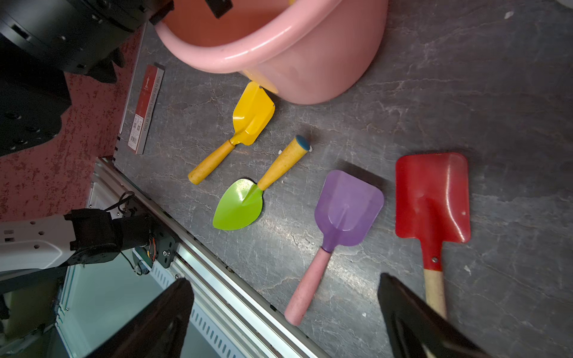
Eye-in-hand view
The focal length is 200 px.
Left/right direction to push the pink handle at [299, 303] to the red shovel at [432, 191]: right.
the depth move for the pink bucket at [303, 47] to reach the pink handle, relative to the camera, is farther
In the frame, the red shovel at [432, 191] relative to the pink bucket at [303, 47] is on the right.
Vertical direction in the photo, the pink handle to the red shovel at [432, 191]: up.
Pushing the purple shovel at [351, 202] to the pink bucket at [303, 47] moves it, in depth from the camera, closer
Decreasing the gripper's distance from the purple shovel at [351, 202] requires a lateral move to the right.
